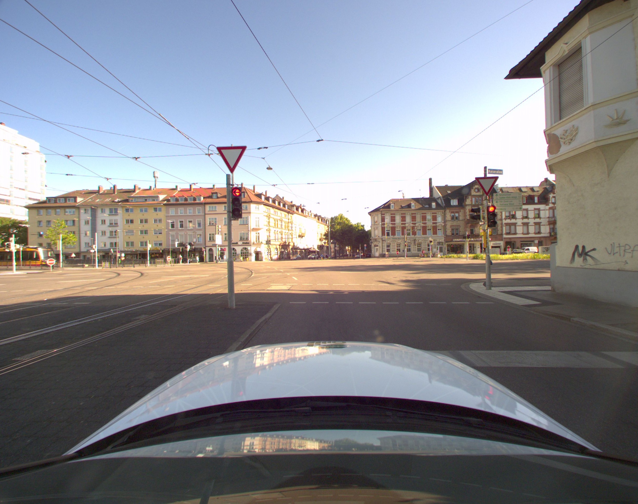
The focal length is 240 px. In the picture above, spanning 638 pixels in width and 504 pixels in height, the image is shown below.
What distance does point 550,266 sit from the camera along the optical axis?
25.3ft

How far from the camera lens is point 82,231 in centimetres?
5865

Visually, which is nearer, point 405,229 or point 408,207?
point 405,229

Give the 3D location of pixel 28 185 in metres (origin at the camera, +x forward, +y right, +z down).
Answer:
(78.95, -97.61, -21.17)

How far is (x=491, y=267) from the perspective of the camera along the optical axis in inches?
746

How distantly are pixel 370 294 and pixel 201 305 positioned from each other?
524 centimetres

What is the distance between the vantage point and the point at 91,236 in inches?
2301

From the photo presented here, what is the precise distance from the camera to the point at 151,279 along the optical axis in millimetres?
14307

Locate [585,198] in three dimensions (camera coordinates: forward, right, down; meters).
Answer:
(6.68, 7.34, -1.44)

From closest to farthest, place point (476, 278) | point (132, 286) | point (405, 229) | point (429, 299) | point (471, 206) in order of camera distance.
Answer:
point (429, 299) < point (132, 286) < point (476, 278) < point (405, 229) < point (471, 206)

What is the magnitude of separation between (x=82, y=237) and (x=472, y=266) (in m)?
81.5

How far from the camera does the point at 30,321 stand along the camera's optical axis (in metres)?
5.27

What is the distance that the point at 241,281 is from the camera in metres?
12.4

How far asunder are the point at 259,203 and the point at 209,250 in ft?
55.5

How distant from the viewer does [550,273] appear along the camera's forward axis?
303 inches

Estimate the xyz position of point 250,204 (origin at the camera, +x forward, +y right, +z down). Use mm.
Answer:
(58100, -17826, -11115)

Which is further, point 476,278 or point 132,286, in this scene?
point 476,278

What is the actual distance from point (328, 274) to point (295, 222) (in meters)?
64.8

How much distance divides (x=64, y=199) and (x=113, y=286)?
73893 millimetres

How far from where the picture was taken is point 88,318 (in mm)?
5487

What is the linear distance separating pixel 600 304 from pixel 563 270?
64.3 inches

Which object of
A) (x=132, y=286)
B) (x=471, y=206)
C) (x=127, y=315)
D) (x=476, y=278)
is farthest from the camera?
(x=471, y=206)

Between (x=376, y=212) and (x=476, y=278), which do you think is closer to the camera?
(x=476, y=278)
